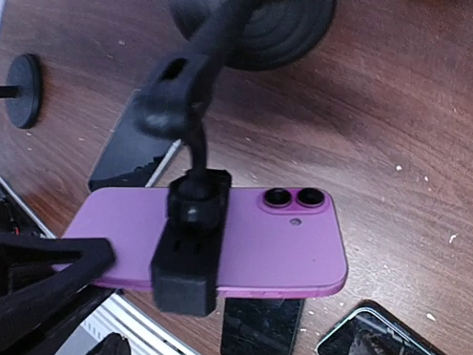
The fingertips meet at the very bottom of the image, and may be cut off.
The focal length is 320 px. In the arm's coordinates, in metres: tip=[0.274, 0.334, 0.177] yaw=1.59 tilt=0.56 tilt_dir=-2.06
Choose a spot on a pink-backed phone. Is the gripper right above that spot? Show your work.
Pink-backed phone: at (277, 256)
Going straight down, the gripper lands at: (284, 297)
Offset right in the image ≈ -0.009 m
Offset up in the image ≈ 0.012 m
Image right, in the arm's axes = (cos(yaw), sin(yaw)) = (cos(1.59), sin(1.59)) = (-0.019, 1.000)
Image up, in the arm's axes = (-sin(yaw), cos(yaw)) = (-1.000, -0.019)
Move = offset right * image right + offset up * image up = -0.009 * (-0.019, 1.000) + 0.012 * (-1.000, -0.019) = (-0.012, -0.009) m
New position = tip + move = (0.274, 0.334) + (-0.012, -0.009) = (0.262, 0.325) m
Distance to move = sqrt((-0.012)^2 + (-0.009)^2) = 0.015 m
Lined up (within 0.02 m)? 0.015 < 0.02, so yes
